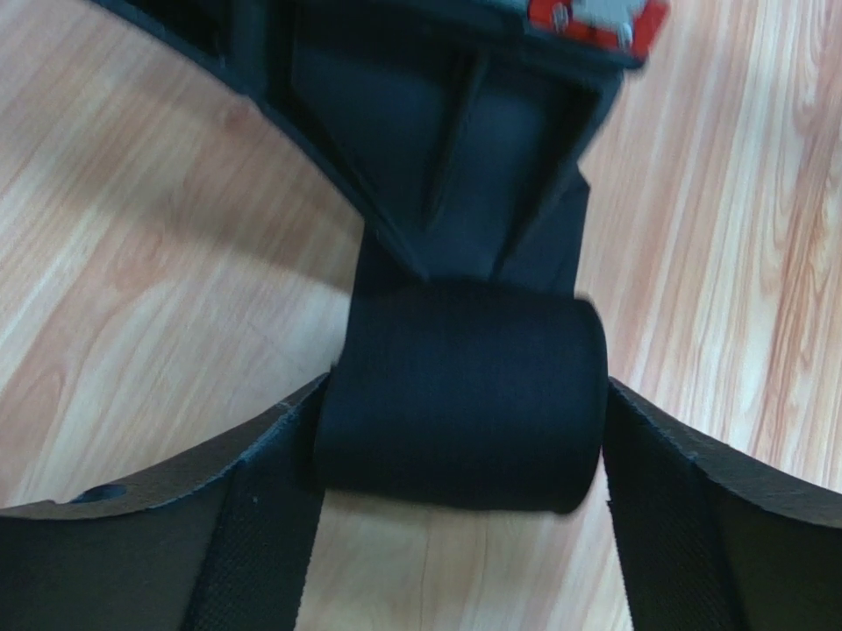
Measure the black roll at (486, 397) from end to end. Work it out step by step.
True size ≈ 5.9 cm
Endpoints: (330, 375), (603, 414)
Size in the image = √((603 − 330)² + (414 − 375)²) = 276 px
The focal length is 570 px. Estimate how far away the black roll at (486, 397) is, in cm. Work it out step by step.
Distance from the camera = focal length × true size / size in the image = 570 × 5.9 / 276 = 12.2 cm
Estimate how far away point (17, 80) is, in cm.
14.8
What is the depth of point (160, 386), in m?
0.142
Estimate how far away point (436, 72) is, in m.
0.108
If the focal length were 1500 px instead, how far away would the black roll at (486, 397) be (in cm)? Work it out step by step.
Distance from the camera = focal length × true size / size in the image = 1500 × 5.9 / 276 = 32.1 cm
